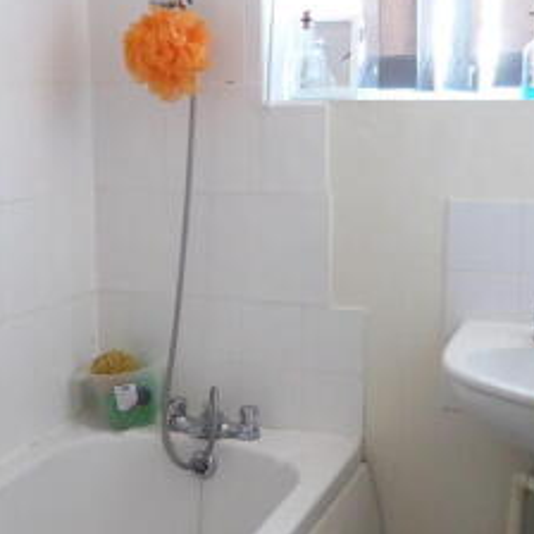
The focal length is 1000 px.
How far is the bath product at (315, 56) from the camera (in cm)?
231.0
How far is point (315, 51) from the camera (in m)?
2.277
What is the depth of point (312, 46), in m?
2.277
